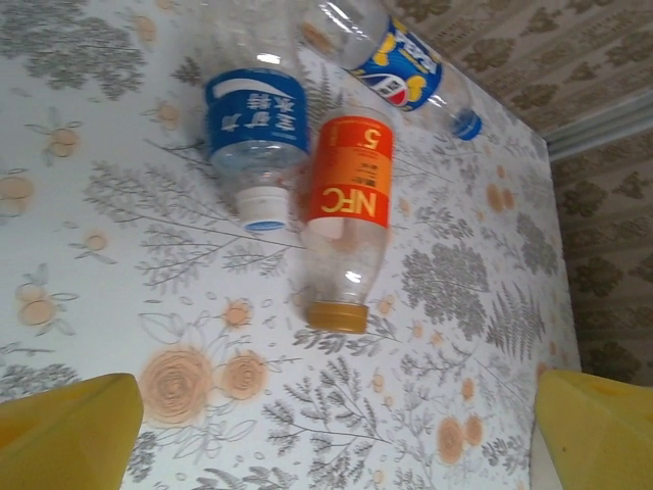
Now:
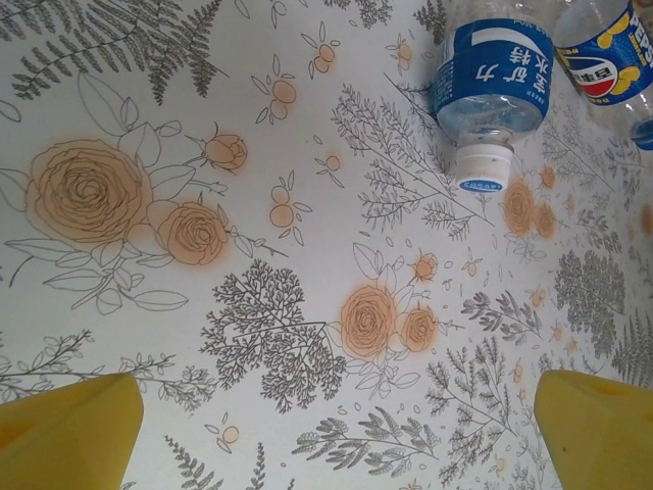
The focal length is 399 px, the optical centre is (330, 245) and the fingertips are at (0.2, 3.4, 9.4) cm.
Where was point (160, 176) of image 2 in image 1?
out of view
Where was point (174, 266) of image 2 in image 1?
out of view
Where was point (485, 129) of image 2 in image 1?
[254, 172]
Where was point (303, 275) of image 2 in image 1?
[80, 364]
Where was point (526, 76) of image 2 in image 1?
[270, 118]
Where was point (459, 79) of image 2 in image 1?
[213, 132]
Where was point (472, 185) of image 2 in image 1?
[255, 227]
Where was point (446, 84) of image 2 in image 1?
[207, 137]
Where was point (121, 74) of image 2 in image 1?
out of view
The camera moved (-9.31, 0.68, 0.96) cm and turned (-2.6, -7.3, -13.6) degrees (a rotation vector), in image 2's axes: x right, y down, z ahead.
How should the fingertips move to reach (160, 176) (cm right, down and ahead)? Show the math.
In image 1: out of view, so can't triangulate
Depth by eye ~ 16.2 cm
Right of the camera = (x - centre x) * depth / focal length = (160 - 330) * 16.2 / 399 = -6.9 cm
Down from the camera = (y - centre y) * depth / focal length = (176 - 245) * 16.2 / 399 = -2.8 cm
Offset = (right, down, depth) - fingertips = (-6.9, -2.8, 16.2) - (0.2, 3.4, 9.4) = (-7.1, -6.2, 6.8) cm
Would the fingertips close on that exact spot? no
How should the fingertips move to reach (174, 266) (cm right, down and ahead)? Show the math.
In image 1: out of view, so can't triangulate
Depth by eye ~ 16.4 cm
Right of the camera = (x - centre x) * depth / focal length = (174 - 330) * 16.4 / 399 = -6.4 cm
Down from the camera = (y - centre y) * depth / focal length = (266 - 245) * 16.4 / 399 = 0.9 cm
Offset = (right, down, depth) - fingertips = (-6.4, 0.9, 16.4) - (0.2, 3.4, 9.4) = (-6.6, -2.5, 7.0) cm
Would the fingertips close on that exact spot? no
